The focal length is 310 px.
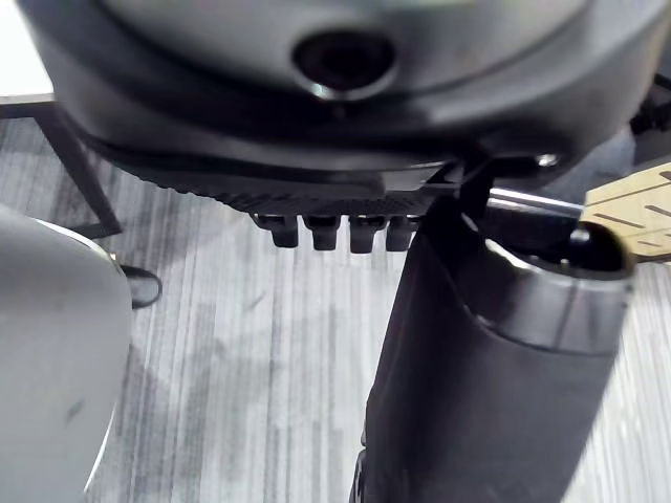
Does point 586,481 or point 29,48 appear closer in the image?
point 29,48

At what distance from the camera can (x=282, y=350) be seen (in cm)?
61.4

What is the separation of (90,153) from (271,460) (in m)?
0.638

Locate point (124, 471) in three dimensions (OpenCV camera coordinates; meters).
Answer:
(-0.359, 0.317, 0.495)

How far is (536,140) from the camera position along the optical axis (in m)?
0.050

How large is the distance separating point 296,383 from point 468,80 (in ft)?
2.099

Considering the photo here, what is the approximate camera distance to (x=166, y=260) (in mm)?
557

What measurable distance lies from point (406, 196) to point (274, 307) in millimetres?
576

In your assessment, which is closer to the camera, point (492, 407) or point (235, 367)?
point (492, 407)

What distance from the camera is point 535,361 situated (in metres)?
0.043

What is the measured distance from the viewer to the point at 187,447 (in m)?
0.534

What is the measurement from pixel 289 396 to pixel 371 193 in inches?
24.35

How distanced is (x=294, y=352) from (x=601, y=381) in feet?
2.018

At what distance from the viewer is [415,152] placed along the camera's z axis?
5.2 centimetres

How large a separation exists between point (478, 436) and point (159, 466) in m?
0.644

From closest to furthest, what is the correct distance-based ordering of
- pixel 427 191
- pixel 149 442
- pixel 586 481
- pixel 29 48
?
pixel 427 191 < pixel 29 48 < pixel 149 442 < pixel 586 481

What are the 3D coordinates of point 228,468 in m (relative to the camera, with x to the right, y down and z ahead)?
(-0.215, 0.348, 0.555)

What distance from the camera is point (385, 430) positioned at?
65 millimetres

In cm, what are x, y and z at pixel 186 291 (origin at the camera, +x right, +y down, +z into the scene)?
(-29.4, 3.5, 56.3)

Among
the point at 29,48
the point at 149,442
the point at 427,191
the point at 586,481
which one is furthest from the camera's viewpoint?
the point at 586,481

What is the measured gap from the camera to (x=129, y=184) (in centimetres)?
54.7

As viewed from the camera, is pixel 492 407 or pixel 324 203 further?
pixel 324 203

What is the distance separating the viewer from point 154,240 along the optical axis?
55.3 cm
